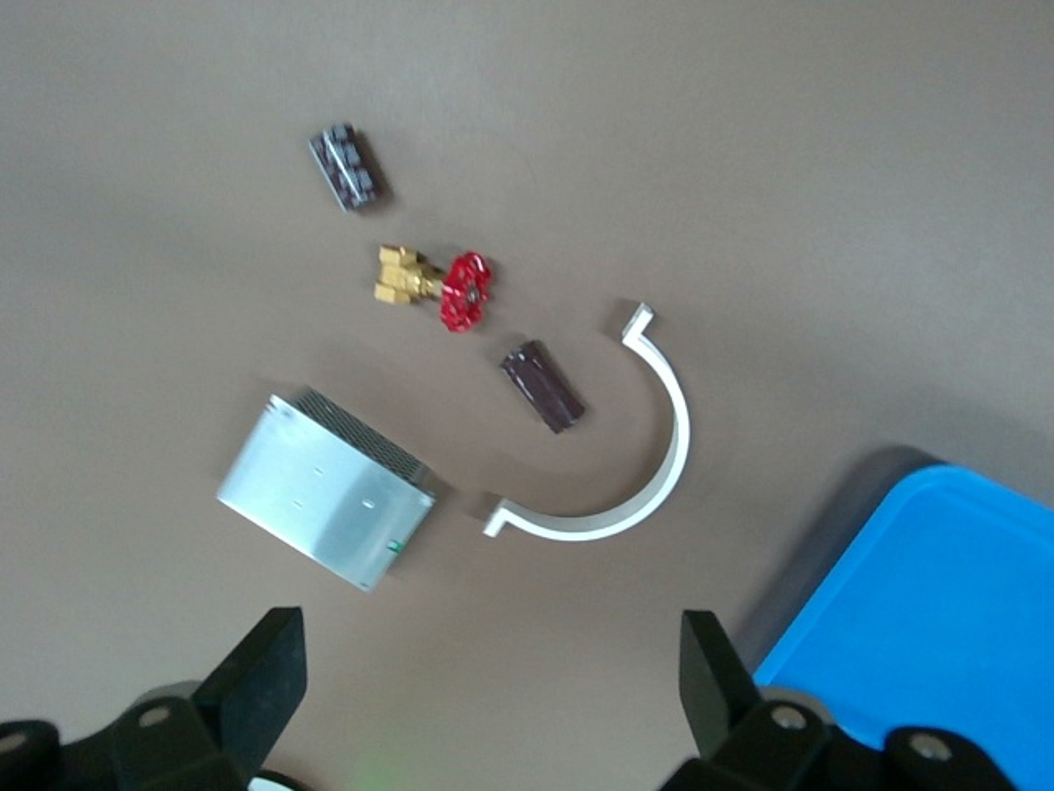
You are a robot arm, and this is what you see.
The span of the dark capacitor located at (x=349, y=168) from edge to edge is 2.7 cm.
The span of the brown capacitor located at (x=540, y=386) from edge to edge is 3.0 cm.
From the look of it, the dark capacitor located at (x=349, y=168) is 39.4 cm from the camera.
